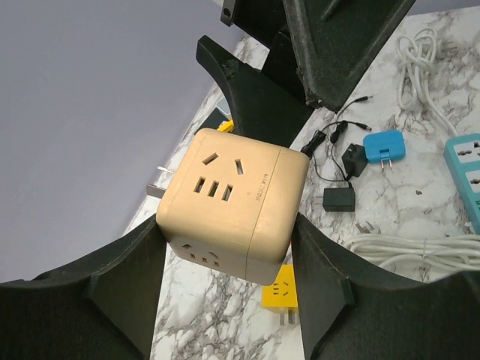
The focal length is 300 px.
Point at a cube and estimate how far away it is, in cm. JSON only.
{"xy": [233, 202], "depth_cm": 12.3}
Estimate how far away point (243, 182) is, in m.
0.127
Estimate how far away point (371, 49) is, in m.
0.107
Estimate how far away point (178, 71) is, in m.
0.758
